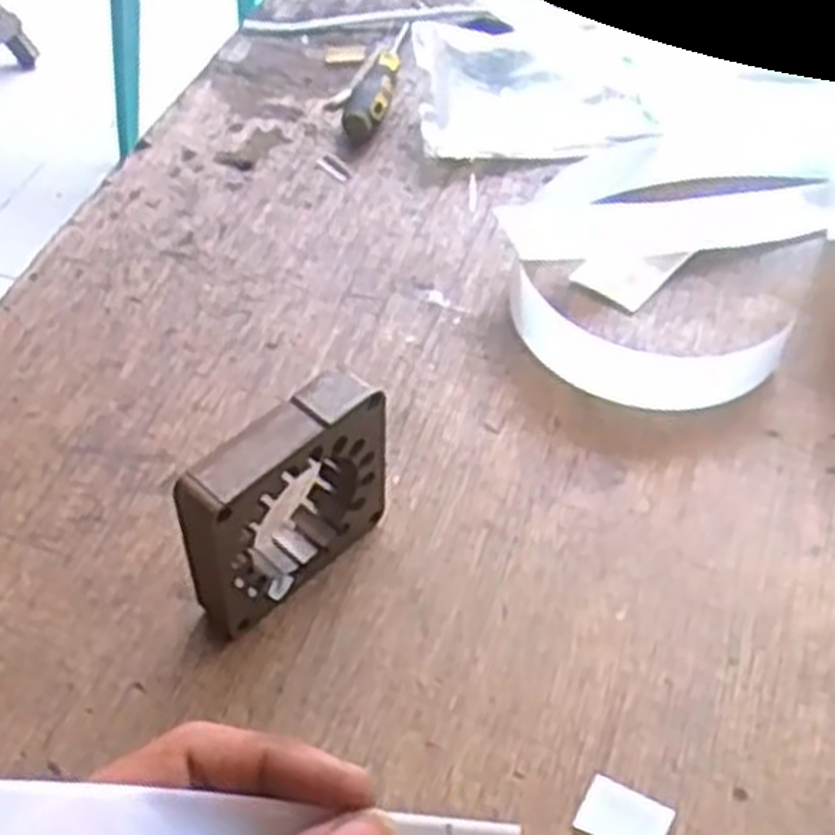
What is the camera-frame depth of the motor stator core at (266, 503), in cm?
36.4
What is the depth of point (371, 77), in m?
0.577
